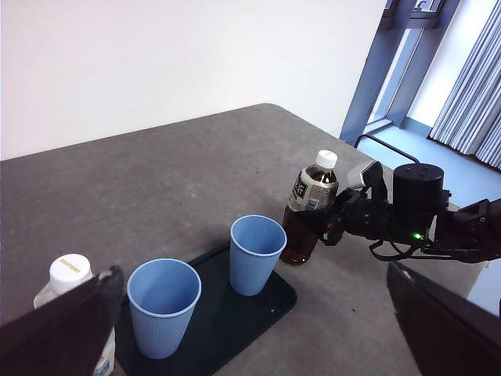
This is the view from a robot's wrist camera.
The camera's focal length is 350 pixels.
the white cap @ (70, 269) along-axis distance ahead of gripper = 14.7 centimeters
fingertip plane to the tray @ (228, 320) = 31.6 centimeters
fingertip plane to the bottle @ (314, 192) = 40.4 centimeters
fingers-to-tray @ (228, 320) vertical offset, gripper frame = down by 29.3 centimeters
left/right shift for the tray @ (228, 320) = left by 4.1 centimeters
